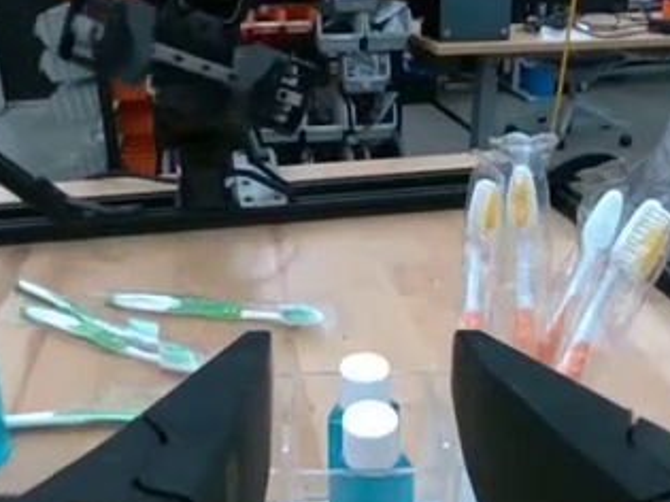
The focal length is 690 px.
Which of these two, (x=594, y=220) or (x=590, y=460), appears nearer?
(x=590, y=460)

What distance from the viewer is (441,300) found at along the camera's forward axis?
559mm

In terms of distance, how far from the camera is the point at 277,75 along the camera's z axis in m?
0.502

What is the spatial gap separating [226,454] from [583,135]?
3929 millimetres

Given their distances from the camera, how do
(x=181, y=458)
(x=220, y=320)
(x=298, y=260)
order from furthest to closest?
(x=298, y=260), (x=220, y=320), (x=181, y=458)

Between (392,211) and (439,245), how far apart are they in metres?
0.090

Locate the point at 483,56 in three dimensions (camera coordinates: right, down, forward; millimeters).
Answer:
(483, -636, 2264)

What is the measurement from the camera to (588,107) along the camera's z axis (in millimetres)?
3867

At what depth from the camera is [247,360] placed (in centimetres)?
9.2

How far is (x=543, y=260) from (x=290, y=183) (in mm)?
461

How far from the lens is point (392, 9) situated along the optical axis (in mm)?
2293

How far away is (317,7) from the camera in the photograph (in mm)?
2300

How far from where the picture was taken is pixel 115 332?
507 mm

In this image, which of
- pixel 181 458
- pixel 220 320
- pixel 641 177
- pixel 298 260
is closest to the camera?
pixel 181 458

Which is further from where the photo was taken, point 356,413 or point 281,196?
point 281,196

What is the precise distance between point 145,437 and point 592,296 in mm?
273

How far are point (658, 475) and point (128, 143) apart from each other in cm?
286.5

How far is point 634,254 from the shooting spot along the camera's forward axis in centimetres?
29.2

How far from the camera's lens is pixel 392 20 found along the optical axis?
2292 millimetres

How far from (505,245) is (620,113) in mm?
3849

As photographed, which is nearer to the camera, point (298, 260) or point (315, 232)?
point (298, 260)

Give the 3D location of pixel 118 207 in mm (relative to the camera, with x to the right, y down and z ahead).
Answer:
(-220, -44, 686)

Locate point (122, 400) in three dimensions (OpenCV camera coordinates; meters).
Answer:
(-0.138, 0.097, 0.441)
